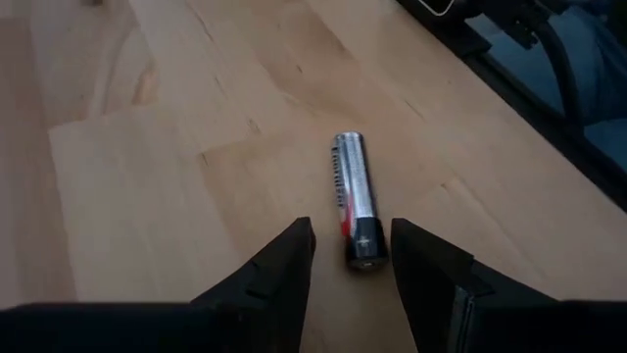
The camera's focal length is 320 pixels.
> Tell me the distance from the viewpoint to the silvery battery located at (x=354, y=201).
10.9 cm
> I'd like to know the width of the silvery battery located at (x=354, y=201).
1.2 cm
> How long is the silvery battery located at (x=354, y=201) in actual size?
5.1 cm
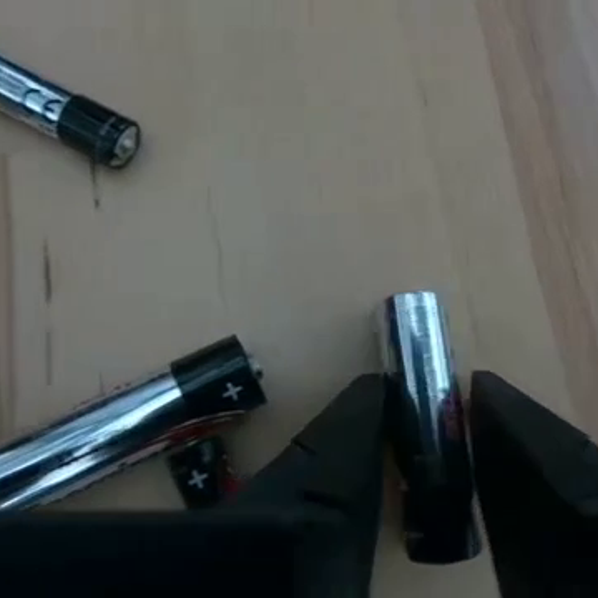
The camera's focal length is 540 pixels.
> Tell me the distance from the viewpoint to the battery located at (x=422, y=417).
8.9 cm
> I'd like to know the width of the battery located at (x=422, y=417).
1.1 cm
> How long is the battery located at (x=422, y=417) in actual size?
4.4 cm
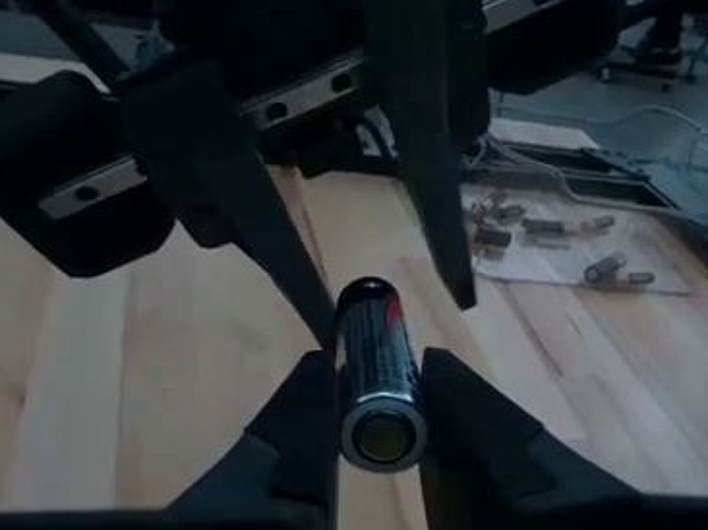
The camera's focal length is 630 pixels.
> Tell me the distance from the viewpoint to the battery located at (x=382, y=383).
9.2 cm
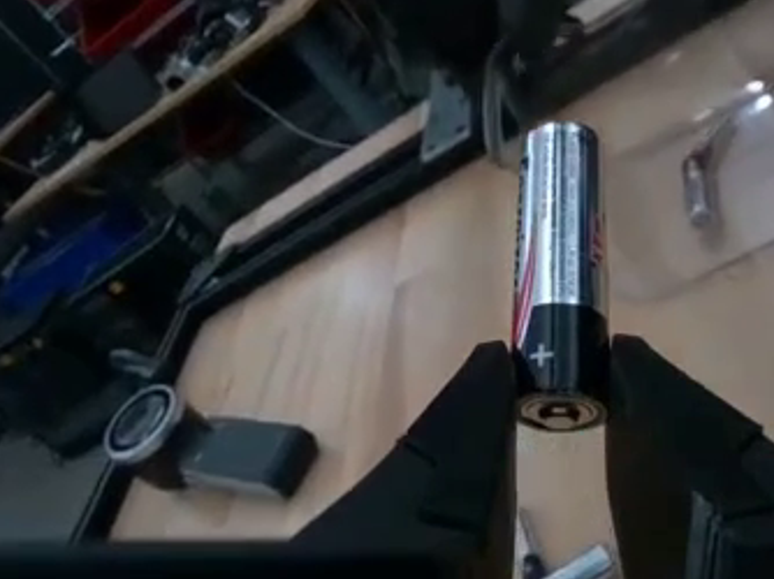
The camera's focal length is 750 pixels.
> Tell me the distance from the viewpoint to the held battery located at (x=559, y=269).
10.7 cm
